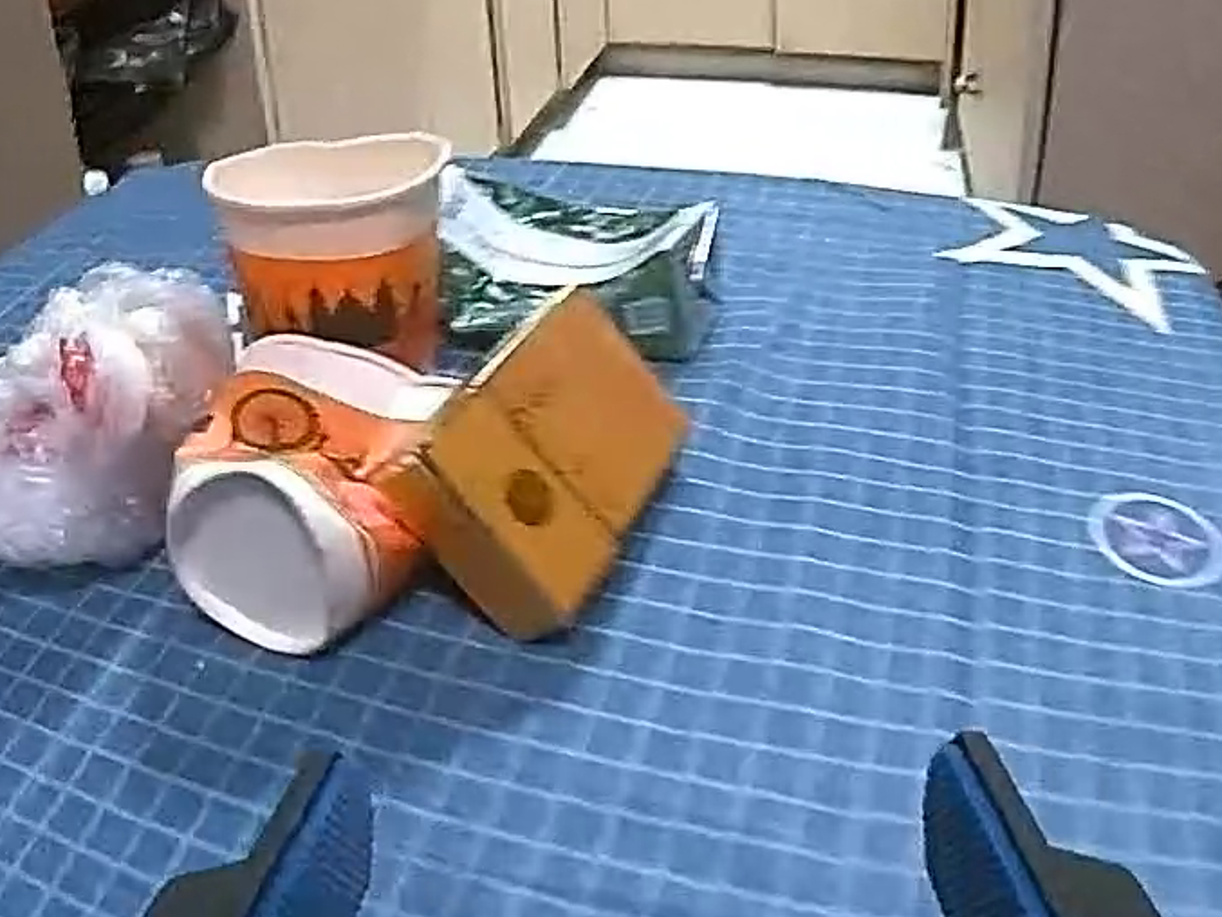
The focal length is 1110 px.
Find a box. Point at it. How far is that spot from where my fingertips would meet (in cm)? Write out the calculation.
Where the fingertips would meet: pixel (662, 802), depth: about 12.9 cm
Box: pixel (526, 484), depth: about 26.5 cm
Ahead = object depth - fingertip depth = 26.5 - 12.9 = 13.6 cm
Right of the fingertips: about -3.1 cm
Down from the fingertips: about -4.0 cm
Straight-line distance = sqrt(ahead^2 + right^2 + down^2) = sqrt(13.6^2 + (-3.1)^2 + (-4.0)^2) = 14.5 cm
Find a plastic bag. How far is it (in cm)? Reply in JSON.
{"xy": [33, 459], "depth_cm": 26.6}
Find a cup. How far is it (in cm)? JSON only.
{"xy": [325, 222], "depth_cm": 29.6}
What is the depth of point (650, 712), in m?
0.251
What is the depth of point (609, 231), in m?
0.405
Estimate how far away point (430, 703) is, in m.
0.255
